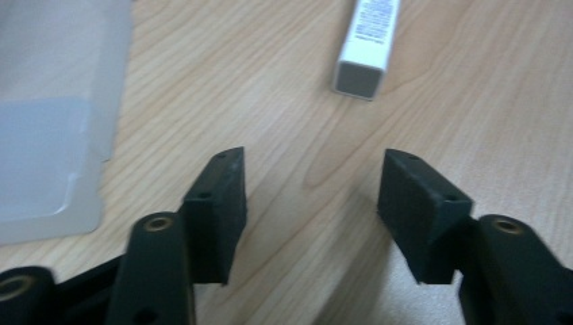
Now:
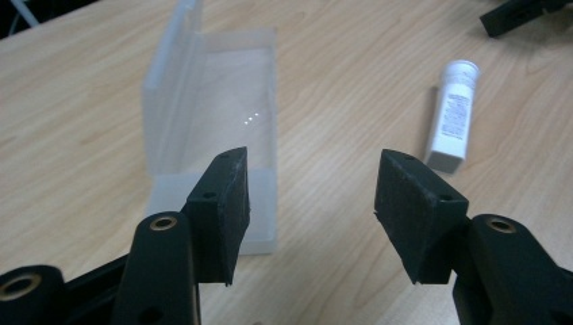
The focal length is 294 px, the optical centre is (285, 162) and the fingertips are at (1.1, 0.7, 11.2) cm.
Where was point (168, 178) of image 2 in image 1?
out of view
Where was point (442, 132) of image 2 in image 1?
[356, 35]
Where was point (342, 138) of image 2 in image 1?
[225, 57]
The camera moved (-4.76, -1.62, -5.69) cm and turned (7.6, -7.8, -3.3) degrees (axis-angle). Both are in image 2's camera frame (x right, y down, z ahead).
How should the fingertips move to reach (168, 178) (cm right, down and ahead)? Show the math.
Same point in image 1: out of view, so can't triangulate
Depth by eye ≈ 16.8 cm
Right of the camera = (x − centre x) × depth ÷ focal length = (168 − 285) × 16.8 ÷ 294 = -6.7 cm
Down from the camera = (y − centre y) × depth ÷ focal length = (178 − 162) × 16.8 ÷ 294 = 0.9 cm
From the fingertips = (right, down, depth) − fingertips = (-6.7, 0.9, 16.8) − (1.1, 0.7, 11.2) = (-7.8, 0.2, 5.6) cm
If I closed now, would that point be between the fingertips? no
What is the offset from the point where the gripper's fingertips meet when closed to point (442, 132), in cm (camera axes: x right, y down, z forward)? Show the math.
Same point in image 1: (356, 35)
Lens distortion: small
Without the rotation = (356, 35) rotated by (-7.6, 7.8, 3.3) degrees = (402, 80)
Shift in y = 80 − 132 = -52 px
Pixels from centre = 80 − 162 = -82 px
Depth = (focal length × move down − pixels from centre × move ahead) ÷ shift = (294 × (-1.62) − (-82) × (-5.69)) ÷ (-52) = (-476.28 − 466.58) ÷ (-52) = -942.86 ÷ (-52) = 18.1 cm
Right of the camera = (x − centre x) × depth ÷ focal length = (442 − 285) × 18.1 ÷ 294 = 9.7 cm
Down from the camera = (y − centre y) × depth ÷ focal length = (132 − 162) × 18.1 ÷ 294 = -1.8 cm
From the fingertips = (right, down, depth) − fingertips = (9.7, -1.8, 18.1) − (1.1, 0.7, 11.2) = (8.6, -2.5, 6.9) cm
If I closed now, would that point be between the fingertips? no
